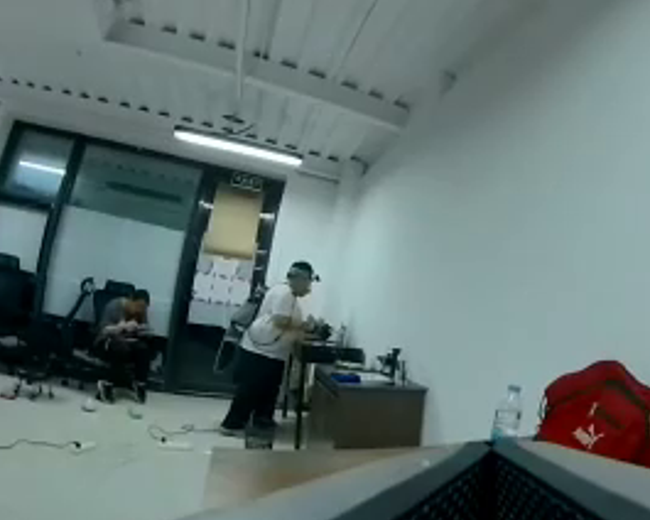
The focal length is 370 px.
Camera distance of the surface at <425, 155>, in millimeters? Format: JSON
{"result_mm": 2484}
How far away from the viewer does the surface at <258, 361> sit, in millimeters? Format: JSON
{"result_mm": 2910}
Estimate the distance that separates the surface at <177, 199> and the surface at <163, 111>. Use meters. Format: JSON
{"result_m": 0.949}
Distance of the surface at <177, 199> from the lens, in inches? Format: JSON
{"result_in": 171.3}
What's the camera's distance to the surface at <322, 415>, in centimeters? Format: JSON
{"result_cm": 211.9}
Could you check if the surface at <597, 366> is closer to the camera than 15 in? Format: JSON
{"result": false}
